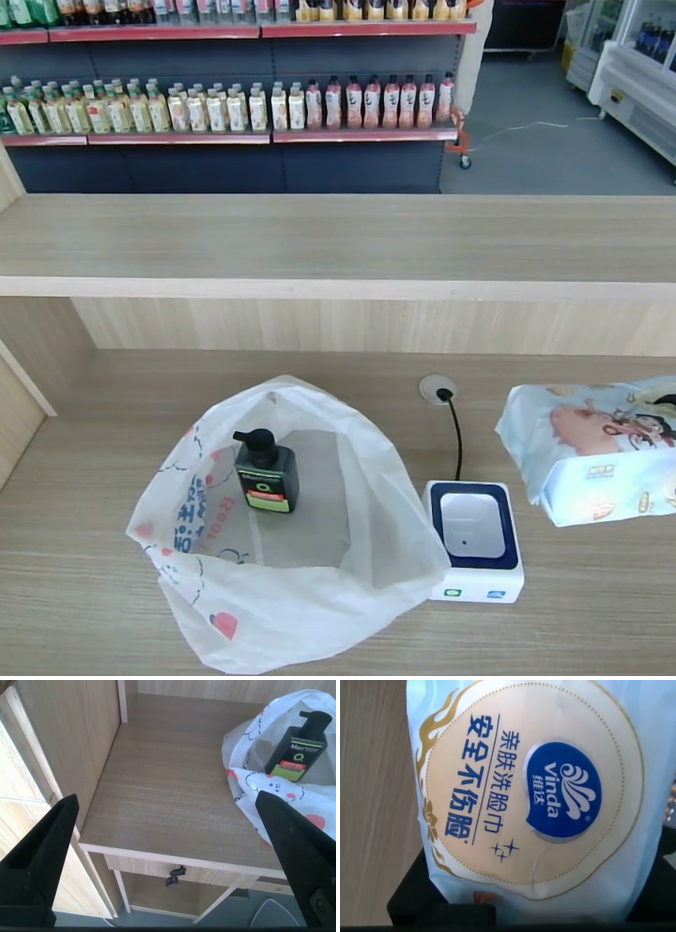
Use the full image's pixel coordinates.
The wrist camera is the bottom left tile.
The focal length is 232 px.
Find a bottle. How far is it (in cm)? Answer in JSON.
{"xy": [299, 746], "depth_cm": 39.0}
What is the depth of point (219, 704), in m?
0.608
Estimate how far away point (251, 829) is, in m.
0.393
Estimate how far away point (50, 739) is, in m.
0.257
